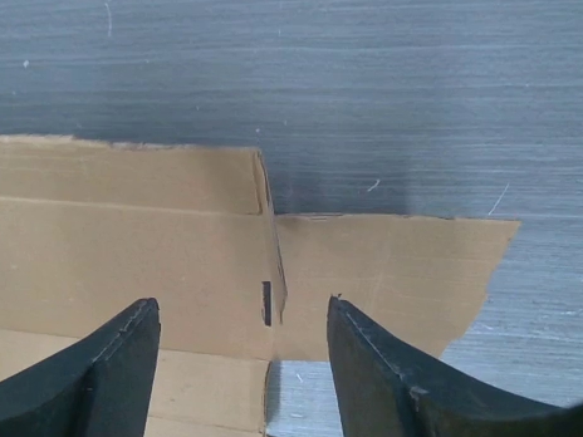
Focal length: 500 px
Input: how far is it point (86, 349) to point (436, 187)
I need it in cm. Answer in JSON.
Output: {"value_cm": 33.5}
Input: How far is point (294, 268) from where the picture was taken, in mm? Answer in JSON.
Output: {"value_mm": 281}
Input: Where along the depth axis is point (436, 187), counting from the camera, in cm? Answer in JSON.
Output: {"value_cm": 39.1}
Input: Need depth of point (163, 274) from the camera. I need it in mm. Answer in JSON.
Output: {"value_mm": 292}
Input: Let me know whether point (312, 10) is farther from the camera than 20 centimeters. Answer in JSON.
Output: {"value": true}
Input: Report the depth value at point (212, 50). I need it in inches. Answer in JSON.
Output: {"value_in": 16.1}
